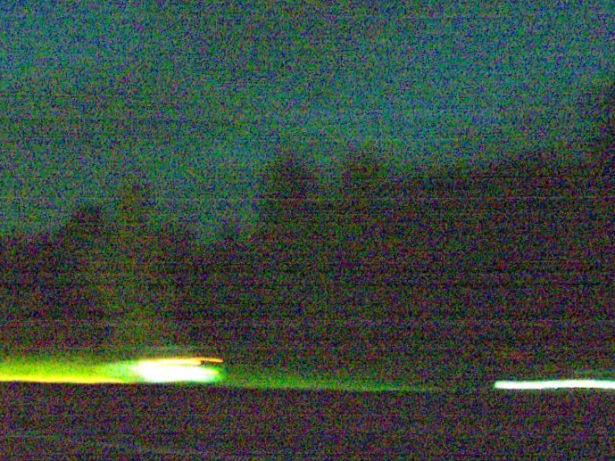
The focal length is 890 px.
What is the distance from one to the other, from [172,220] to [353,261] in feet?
132

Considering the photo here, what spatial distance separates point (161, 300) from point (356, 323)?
50.9ft

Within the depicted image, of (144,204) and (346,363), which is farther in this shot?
(144,204)

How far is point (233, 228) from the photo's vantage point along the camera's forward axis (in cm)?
7162

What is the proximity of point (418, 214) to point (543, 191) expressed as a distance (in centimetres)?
524

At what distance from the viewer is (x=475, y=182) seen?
37.9 meters

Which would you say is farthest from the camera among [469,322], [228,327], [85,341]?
[85,341]

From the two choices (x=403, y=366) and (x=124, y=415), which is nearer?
(x=124, y=415)

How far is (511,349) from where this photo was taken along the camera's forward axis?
3535 centimetres

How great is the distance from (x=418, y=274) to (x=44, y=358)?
29.0 meters

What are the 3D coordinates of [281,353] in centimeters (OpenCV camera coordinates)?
(-122, 559, 4132)

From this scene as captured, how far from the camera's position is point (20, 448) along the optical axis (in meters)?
13.0

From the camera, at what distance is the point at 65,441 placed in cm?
1403

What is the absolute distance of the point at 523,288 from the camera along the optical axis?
35.3 metres

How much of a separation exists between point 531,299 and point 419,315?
203 inches

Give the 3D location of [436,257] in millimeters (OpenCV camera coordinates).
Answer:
(5494, 1151, 38310)

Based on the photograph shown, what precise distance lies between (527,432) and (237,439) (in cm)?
444

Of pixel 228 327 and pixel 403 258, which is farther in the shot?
pixel 228 327

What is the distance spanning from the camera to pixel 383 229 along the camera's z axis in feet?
127

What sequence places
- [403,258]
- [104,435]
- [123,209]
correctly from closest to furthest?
1. [104,435]
2. [403,258]
3. [123,209]

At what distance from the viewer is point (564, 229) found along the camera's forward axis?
3308 centimetres

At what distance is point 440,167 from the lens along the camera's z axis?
3800 cm

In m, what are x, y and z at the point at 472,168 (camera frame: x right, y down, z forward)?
(6.63, -2.37, 36.89)
